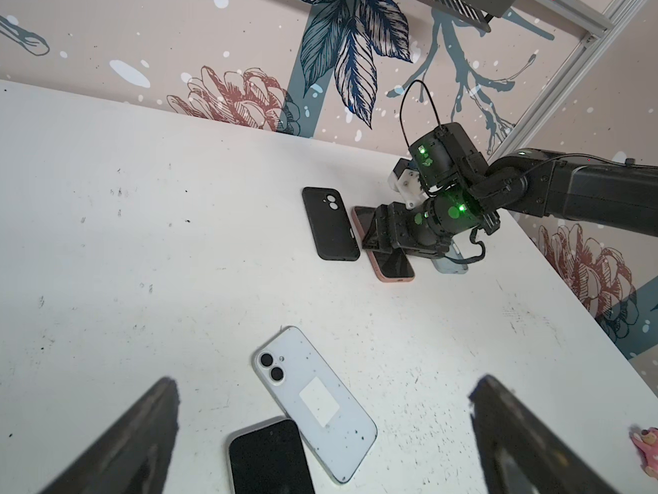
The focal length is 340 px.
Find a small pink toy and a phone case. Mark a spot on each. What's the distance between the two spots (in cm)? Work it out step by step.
Small pink toy: at (654, 441), depth ≈ 48.5 cm
Phone case: at (337, 428), depth ≈ 35.8 cm
Difference across the image ≈ 47.1 cm
Depth difference = 48.5 - 35.8 = 12.7 cm
Distance = √(difference across the image² + depth difference²) = √(47.1² + 12.7²) = 48.8 cm
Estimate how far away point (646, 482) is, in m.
0.463
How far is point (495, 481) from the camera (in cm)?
8.3
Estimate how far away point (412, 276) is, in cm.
56.2
